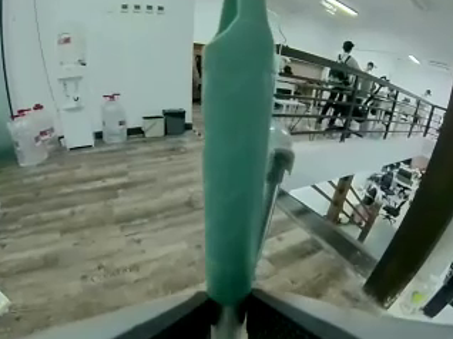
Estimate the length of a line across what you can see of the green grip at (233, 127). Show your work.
Actual size ≈ 2.6 cm
Edge pixels: (205, 126), (268, 129)
Size in pixels = √((268 − 205)² + (129 − 126)²) = 63 px
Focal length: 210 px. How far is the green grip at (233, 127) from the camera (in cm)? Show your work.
Distance from the camera = focal length × actual size / size in pixels = 210 × 2.6 / 63 = 8.7 cm
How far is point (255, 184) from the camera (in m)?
0.089
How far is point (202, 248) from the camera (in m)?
1.009
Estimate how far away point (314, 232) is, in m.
1.157
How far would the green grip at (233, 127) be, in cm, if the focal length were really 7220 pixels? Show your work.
Distance from the camera = focal length × actual size / size in pixels = 7220 × 2.6 / 63 = 298.0 cm
